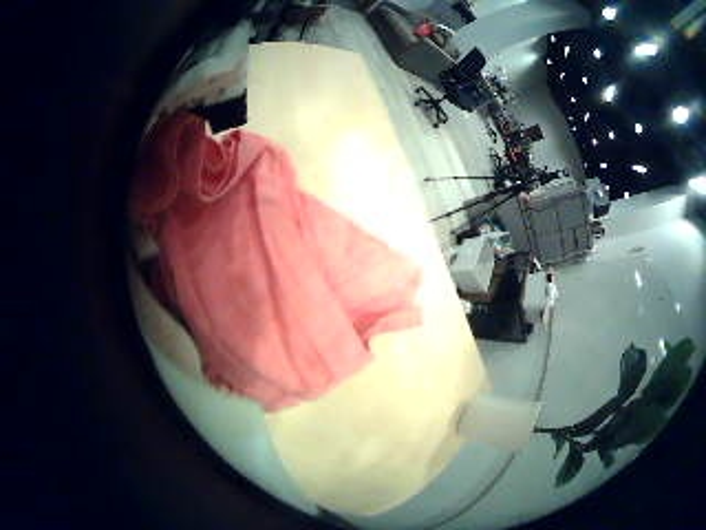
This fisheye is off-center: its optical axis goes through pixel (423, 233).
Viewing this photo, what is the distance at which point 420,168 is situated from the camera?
1.623 metres

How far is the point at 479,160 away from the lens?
3141 millimetres

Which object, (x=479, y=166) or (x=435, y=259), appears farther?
(x=479, y=166)

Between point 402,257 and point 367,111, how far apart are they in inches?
12.23

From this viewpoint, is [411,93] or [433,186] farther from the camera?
[411,93]

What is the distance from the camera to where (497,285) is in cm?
125.7

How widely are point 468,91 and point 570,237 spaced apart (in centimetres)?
251.5

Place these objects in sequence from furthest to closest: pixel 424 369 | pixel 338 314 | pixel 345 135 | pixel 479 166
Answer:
pixel 479 166 → pixel 424 369 → pixel 345 135 → pixel 338 314

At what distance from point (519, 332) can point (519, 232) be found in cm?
115.9

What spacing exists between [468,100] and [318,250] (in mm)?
2463

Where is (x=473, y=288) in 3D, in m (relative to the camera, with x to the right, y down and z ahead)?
(0.390, 0.433, 1.242)

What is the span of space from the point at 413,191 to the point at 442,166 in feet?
5.861

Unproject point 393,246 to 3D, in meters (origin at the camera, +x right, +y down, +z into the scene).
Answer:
(-0.052, 0.022, 0.284)

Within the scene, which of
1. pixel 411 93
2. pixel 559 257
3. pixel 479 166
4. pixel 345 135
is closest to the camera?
pixel 345 135

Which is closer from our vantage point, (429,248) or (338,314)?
(338,314)

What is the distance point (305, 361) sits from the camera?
0.133 meters

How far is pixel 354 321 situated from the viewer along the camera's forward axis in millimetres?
184

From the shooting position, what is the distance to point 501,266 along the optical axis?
1.482 m

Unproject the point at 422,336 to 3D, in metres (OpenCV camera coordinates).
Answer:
(-0.003, 0.198, 0.286)

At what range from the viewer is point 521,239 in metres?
1.796

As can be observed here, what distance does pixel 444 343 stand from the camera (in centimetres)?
32.6

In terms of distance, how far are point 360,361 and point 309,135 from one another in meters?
0.337

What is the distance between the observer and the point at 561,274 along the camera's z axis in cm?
146.6
